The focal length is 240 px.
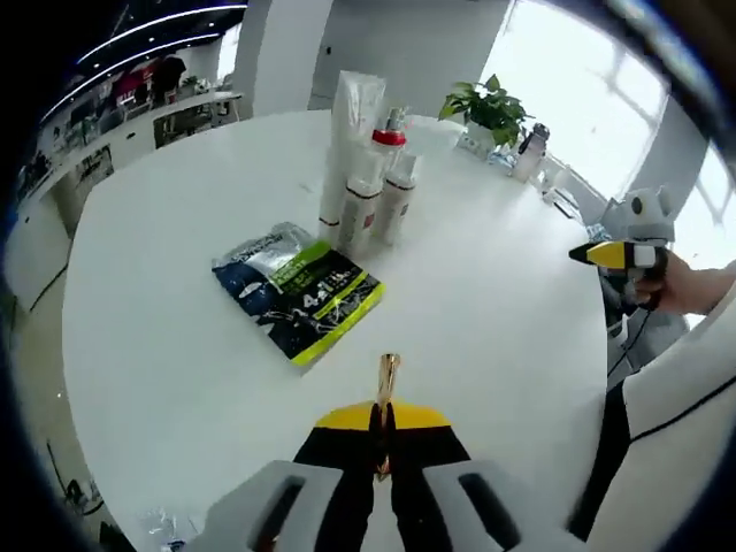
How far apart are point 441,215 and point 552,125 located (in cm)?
222.9

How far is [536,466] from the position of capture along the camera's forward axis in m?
0.155

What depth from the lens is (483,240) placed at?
1.202 ft

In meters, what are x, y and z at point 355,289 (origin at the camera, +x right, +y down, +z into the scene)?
(-0.022, -0.002, 0.231)

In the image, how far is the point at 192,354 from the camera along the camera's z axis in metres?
0.156

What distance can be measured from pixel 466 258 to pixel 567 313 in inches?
8.21

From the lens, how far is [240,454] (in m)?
0.124

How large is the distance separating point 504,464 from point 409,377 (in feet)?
0.414

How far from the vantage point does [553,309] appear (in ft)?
1.009

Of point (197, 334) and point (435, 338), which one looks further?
point (435, 338)

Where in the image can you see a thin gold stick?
[386, 378]

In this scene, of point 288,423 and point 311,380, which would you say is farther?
point 311,380

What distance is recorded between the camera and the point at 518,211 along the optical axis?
519 mm

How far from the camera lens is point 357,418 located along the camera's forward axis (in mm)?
90

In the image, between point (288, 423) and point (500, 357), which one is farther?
point (500, 357)

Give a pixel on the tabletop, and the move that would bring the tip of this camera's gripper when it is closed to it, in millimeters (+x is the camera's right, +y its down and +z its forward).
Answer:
(173, 322), offset (-190, -22, 41)

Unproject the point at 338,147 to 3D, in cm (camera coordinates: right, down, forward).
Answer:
(-3.5, -12.5, 18.3)

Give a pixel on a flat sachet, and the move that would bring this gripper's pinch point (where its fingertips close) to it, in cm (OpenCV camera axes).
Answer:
(298, 288), offset (-7.2, -5.4, 9.3)

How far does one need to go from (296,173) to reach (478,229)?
33.2 cm

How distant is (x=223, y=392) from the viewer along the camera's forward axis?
14.8 centimetres
